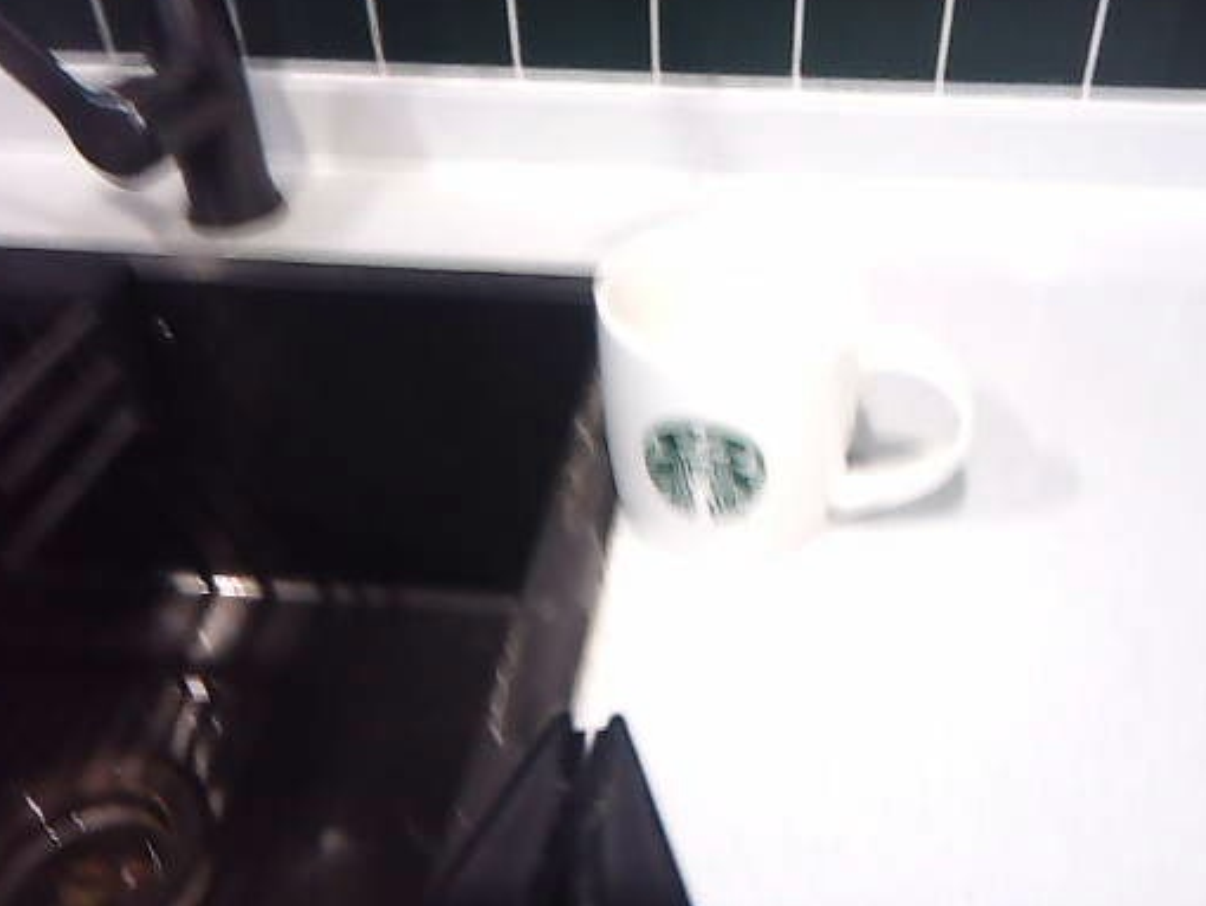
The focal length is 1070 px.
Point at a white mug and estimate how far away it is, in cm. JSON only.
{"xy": [705, 443], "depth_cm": 32.8}
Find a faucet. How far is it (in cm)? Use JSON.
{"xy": [185, 112], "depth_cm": 50.2}
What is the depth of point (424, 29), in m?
0.589
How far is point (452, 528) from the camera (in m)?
0.583
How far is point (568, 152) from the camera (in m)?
0.608
